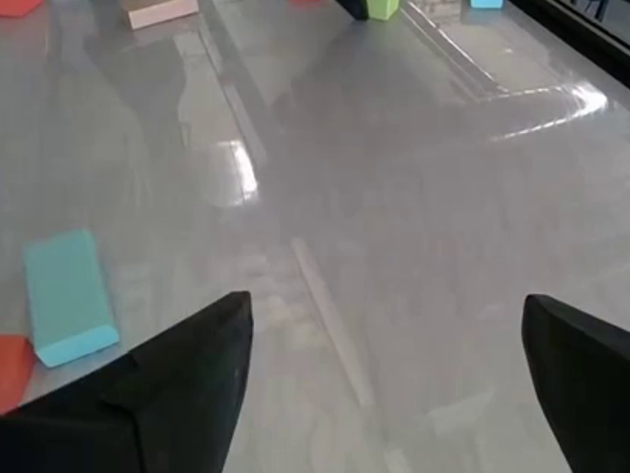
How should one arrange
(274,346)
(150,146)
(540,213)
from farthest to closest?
(150,146) → (540,213) → (274,346)

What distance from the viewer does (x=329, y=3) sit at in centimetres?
45.5

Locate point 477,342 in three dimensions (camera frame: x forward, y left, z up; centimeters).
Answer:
(21.8, -7.3, -4.7)

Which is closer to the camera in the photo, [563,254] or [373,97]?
[563,254]

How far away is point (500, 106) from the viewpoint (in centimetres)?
34.4

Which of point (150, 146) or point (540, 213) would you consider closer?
point (540, 213)

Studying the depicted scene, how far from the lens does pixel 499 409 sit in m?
0.197

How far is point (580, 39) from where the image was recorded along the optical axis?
1.319 feet

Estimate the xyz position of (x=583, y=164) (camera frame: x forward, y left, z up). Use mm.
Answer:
(302, -168, 45)

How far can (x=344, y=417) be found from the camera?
0.196 metres

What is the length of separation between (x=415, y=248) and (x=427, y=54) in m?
0.210

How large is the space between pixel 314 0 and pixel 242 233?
11.65 inches

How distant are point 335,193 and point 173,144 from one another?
4.27 inches

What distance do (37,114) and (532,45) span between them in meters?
0.382

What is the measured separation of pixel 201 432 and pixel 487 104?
326 millimetres

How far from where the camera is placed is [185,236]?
0.261m

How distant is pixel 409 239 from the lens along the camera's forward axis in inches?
10.22

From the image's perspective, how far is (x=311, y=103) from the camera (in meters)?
0.345

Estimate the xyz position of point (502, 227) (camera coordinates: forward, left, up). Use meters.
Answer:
(0.266, -0.102, 0.005)

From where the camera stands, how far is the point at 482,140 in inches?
12.52

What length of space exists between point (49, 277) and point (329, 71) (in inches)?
9.58

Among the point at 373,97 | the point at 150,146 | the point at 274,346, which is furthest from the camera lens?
the point at 373,97

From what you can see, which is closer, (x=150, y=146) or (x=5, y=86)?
(x=150, y=146)
